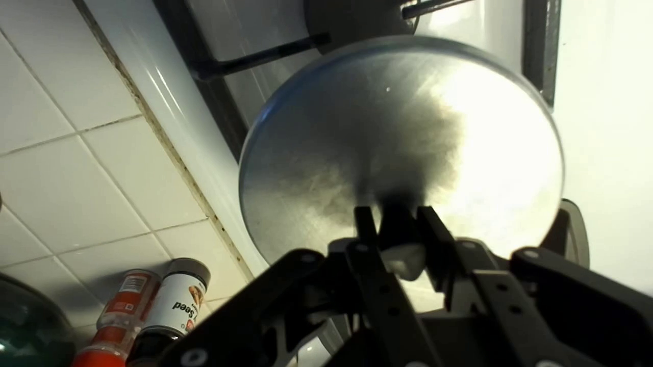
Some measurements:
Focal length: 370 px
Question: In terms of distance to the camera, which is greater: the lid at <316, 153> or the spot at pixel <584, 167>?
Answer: The spot at pixel <584, 167>.

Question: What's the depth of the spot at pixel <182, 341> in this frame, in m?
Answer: 0.087 m.

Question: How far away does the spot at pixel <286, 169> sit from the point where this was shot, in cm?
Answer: 15.9 cm.

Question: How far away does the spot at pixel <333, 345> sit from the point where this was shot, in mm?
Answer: 431 mm.

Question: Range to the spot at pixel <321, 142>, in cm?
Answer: 15.3 cm.

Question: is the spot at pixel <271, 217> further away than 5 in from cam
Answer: Yes.

